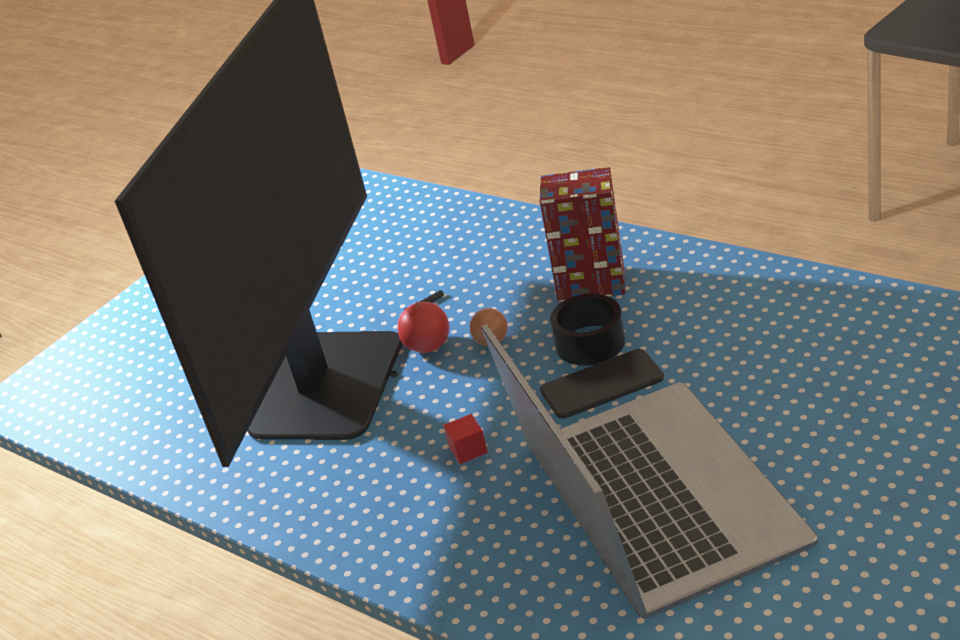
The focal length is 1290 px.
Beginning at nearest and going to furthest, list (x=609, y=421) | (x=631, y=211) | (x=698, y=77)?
(x=609, y=421)
(x=631, y=211)
(x=698, y=77)

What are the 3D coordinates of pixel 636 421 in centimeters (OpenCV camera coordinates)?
(19.0, 12.3, 156.3)

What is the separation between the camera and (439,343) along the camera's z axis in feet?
5.741

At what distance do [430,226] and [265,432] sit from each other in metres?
0.506

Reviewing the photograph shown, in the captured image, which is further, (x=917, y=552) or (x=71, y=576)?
(x=71, y=576)

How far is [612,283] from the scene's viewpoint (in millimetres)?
1787

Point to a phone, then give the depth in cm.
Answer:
(601, 383), 163.9 cm

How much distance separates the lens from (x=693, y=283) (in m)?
1.790

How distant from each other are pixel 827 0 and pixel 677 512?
294.9cm

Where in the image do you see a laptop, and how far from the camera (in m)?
(660, 492), 1.458 m

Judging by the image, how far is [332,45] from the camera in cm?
441.1

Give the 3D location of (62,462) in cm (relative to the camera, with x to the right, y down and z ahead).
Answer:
(-55.8, 19.1, 172.5)

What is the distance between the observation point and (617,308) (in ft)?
5.557

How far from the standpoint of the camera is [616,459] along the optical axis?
151.5cm

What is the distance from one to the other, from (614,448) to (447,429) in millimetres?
205

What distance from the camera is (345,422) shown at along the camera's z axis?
1668 mm

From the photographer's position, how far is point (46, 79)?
182.70 inches

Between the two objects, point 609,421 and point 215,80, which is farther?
point 609,421

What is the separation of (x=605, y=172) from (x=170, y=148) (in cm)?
63.3
